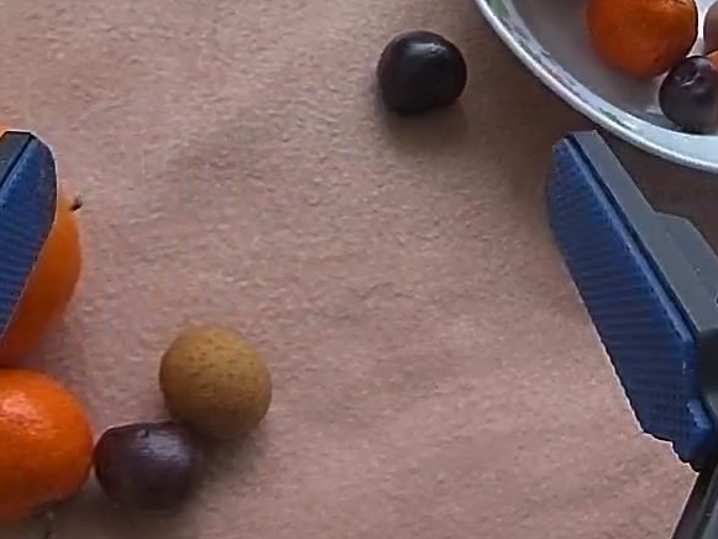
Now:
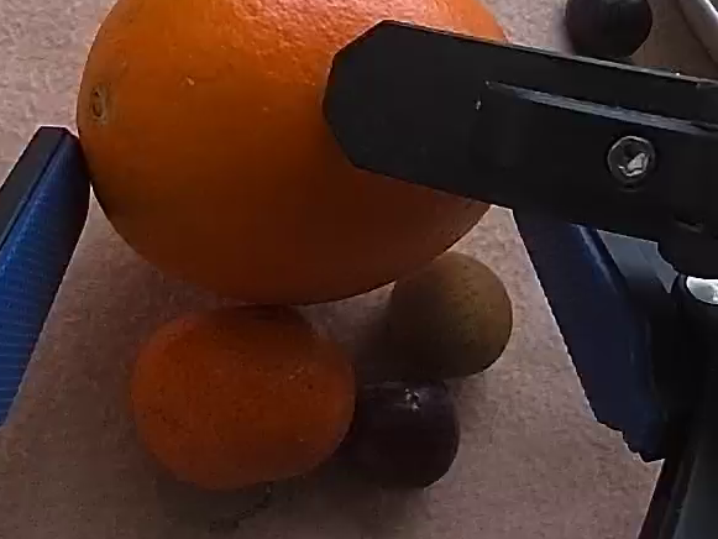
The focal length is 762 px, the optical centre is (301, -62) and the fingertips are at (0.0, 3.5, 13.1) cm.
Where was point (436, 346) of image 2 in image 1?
[184, 408]
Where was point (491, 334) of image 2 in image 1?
[234, 398]
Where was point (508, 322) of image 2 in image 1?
[265, 384]
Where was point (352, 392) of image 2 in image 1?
[90, 440]
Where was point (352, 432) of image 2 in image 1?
[93, 475]
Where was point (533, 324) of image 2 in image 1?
[325, 385]
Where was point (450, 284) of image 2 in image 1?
[199, 350]
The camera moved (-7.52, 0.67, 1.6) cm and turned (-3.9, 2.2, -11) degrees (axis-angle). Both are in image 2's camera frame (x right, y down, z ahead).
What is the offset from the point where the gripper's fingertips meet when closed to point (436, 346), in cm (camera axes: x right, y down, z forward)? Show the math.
Same point in image 1: (184, 408)
Lens distortion: too large to triangulate
Estimated depth ≈ 13.1 cm
Right of the camera ≈ 2.6 cm
Down from the camera ≈ 7.9 cm
Offset = (right, down, depth) - fingertips = (2.6, 7.9, 13.1) - (0.0, 3.5, 13.1) = (2.6, 4.4, 0.0) cm
Would closing now pinch that exact spot? no
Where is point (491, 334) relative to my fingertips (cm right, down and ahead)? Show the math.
Same point in image 1: (234, 398)
Lens distortion: too large to triangulate
Estimated depth ≈ 13.3 cm
Right of the camera ≈ 3.8 cm
Down from the camera ≈ 7.8 cm
Offset = (right, down, depth) - fingertips = (3.8, 7.8, 13.3) - (0.0, 3.5, 13.1) = (3.8, 4.3, 0.2) cm
Would closing now pinch that exact spot? no
